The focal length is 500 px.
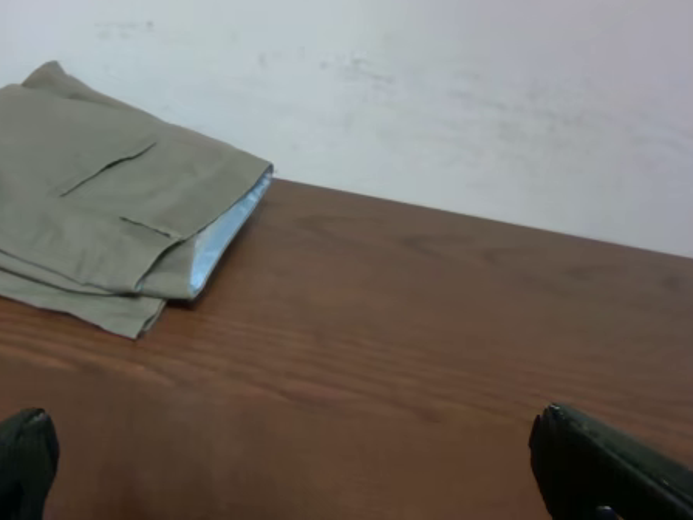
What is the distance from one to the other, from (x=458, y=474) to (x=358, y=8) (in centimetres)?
43.7

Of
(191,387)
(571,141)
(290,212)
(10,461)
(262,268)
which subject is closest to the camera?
(10,461)

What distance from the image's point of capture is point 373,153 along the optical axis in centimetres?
59.2

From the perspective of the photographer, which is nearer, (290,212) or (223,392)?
(223,392)

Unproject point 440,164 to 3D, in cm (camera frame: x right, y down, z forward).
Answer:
(10.9, -11.3, 60.8)

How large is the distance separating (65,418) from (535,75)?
0.55 m

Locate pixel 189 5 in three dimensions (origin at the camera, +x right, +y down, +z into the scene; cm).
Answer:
(-15.9, -25.8, 49.1)

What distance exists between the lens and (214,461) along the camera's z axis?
267 mm

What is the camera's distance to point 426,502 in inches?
11.20

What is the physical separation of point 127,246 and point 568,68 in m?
0.49

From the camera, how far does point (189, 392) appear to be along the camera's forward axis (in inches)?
11.84

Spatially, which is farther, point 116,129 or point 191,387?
point 116,129

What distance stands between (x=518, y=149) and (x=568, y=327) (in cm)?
22.8

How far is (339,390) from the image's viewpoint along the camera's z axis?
337 millimetres

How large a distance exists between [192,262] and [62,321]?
0.312 ft

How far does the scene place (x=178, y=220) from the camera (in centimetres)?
37.6

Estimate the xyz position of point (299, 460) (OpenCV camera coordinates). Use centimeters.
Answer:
(-2.7, 11.3, 28.3)

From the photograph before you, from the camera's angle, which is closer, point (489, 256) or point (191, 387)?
point (191, 387)

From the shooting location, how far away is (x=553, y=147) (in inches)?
24.04

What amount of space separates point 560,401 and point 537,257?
241mm

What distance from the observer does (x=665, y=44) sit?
0.56 meters

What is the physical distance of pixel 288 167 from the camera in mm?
591

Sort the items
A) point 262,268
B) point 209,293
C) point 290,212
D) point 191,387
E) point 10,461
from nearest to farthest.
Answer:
point 10,461 < point 191,387 < point 209,293 < point 262,268 < point 290,212
